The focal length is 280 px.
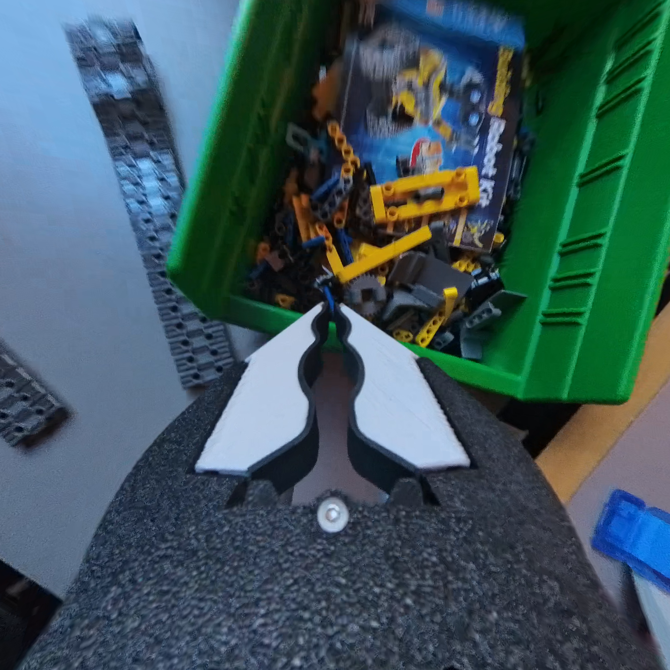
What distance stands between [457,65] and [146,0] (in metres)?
0.215

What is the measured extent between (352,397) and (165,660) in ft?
0.596

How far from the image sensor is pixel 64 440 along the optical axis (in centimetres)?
18.9

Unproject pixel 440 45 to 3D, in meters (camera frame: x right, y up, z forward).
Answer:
(0.073, 0.199, 0.193)

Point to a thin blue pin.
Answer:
(329,295)

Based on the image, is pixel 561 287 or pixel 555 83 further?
pixel 555 83

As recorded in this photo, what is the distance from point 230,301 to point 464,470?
0.447 ft

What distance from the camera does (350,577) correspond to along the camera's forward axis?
0.044 meters

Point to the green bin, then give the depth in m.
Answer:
(587, 253), 0.166 m

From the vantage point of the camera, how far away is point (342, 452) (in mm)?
220

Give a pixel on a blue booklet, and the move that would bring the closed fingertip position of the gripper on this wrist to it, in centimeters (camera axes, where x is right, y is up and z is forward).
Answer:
(435, 119), offset (6.9, 13.3, 3.9)

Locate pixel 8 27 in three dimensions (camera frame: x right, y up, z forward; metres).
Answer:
(-0.206, 0.194, 0.178)

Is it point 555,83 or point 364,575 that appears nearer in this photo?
point 364,575

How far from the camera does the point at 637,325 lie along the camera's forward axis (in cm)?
13.5

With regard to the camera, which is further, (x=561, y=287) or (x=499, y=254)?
(x=499, y=254)

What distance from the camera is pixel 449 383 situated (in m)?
0.087

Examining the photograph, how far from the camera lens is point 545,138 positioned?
0.717 ft

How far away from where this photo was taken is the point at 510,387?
183mm

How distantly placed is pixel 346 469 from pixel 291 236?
179 millimetres

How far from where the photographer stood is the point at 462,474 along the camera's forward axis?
0.063m
